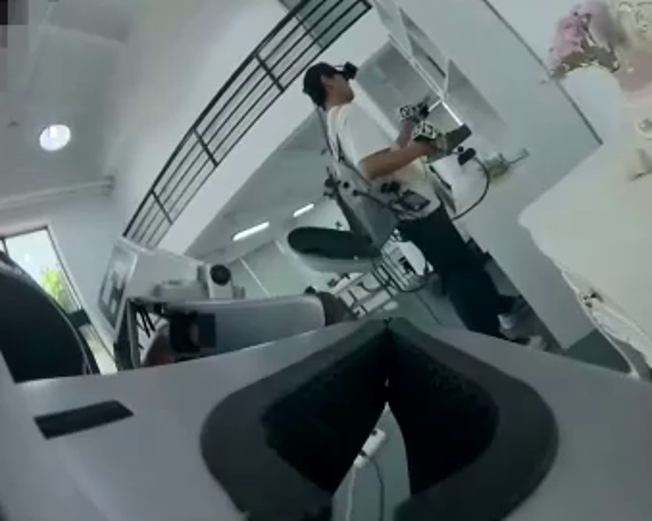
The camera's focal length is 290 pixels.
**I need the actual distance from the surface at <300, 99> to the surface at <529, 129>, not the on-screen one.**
approx. 2.45m

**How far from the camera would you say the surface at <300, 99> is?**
approx. 2.71m

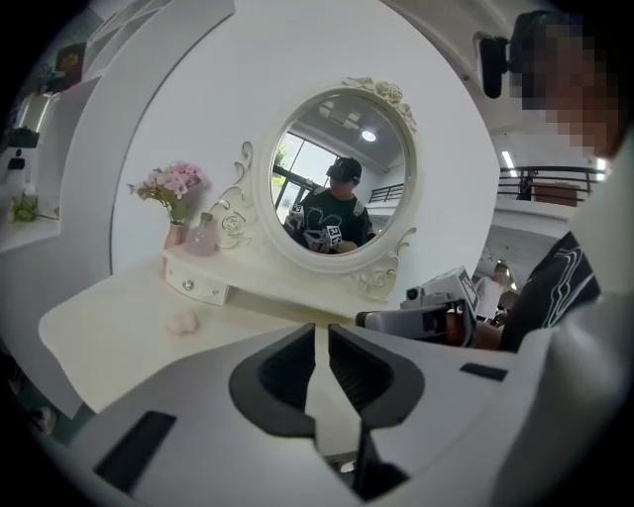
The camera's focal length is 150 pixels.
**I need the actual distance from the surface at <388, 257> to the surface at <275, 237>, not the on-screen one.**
approx. 0.35m

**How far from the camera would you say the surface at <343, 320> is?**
approx. 0.46m

